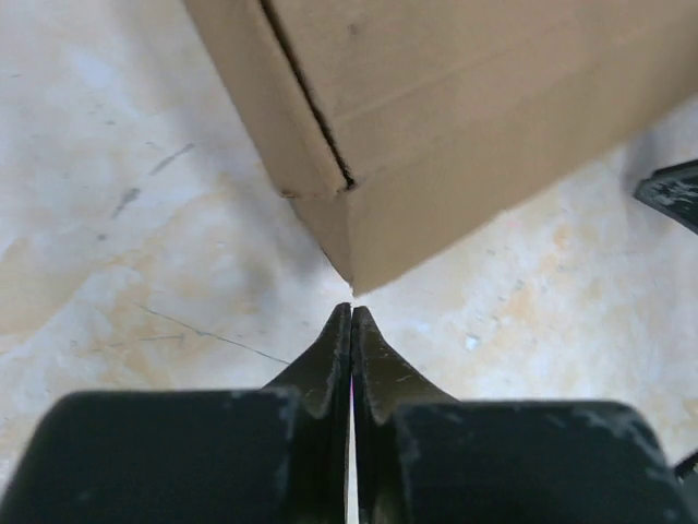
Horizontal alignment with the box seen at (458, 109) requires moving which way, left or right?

right

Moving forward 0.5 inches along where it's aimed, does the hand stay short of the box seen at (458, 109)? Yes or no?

yes

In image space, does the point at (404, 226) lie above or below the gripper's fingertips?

above

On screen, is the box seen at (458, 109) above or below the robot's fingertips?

above

